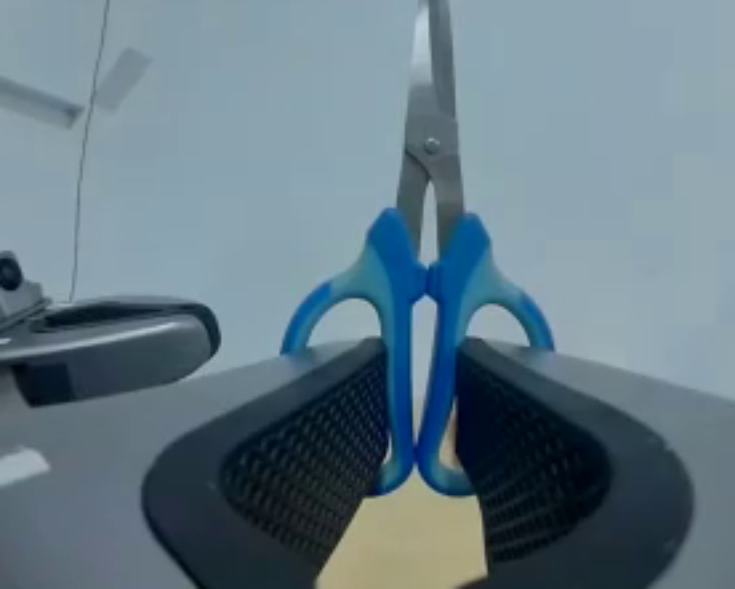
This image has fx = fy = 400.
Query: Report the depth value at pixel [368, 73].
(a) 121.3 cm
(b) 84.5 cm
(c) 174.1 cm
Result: (b)
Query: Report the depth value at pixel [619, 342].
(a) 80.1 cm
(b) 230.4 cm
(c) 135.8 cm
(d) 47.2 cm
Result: (a)
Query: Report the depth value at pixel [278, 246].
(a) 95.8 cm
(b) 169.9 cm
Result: (a)
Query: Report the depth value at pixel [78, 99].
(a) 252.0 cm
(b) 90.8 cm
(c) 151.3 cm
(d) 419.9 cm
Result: (b)
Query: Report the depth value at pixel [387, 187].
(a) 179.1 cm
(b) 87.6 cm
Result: (b)
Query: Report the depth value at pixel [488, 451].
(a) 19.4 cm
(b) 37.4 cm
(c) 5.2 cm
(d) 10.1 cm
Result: (d)
